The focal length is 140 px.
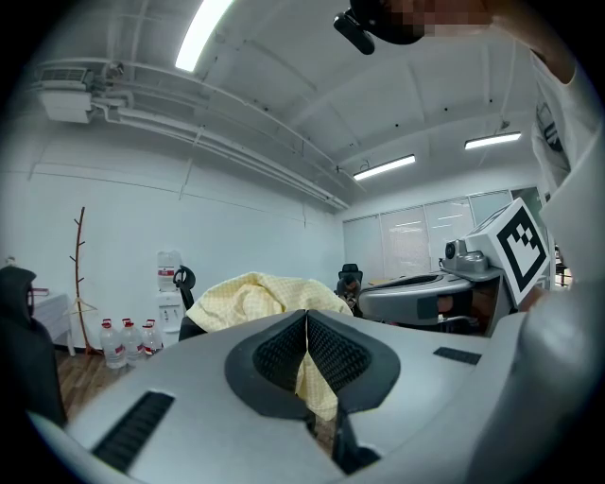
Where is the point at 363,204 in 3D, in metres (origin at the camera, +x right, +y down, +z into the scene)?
(1.627, -0.954, 3.612)

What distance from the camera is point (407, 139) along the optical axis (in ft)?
6.696

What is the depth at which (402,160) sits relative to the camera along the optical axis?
1914mm

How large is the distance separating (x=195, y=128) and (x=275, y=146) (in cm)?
169.8

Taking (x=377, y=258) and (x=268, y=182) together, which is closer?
(x=268, y=182)

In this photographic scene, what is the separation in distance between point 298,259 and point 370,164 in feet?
9.625

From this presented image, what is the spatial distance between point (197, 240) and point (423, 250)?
4.108m

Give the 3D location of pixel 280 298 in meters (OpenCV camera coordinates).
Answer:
(-0.027, 0.068, 0.158)

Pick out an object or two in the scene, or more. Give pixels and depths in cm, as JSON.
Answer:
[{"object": "garment", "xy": [250, 291], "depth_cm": 15.2}]

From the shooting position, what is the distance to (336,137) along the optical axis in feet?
8.473

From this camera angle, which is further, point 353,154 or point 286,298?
point 353,154

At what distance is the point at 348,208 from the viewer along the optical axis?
3860mm

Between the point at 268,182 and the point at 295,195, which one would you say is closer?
the point at 268,182

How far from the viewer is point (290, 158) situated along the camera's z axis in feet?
9.461

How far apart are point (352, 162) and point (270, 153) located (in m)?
1.936

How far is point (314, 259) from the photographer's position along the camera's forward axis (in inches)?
128.91

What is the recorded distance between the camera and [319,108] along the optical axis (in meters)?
1.931

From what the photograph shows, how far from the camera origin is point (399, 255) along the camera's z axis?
2877mm
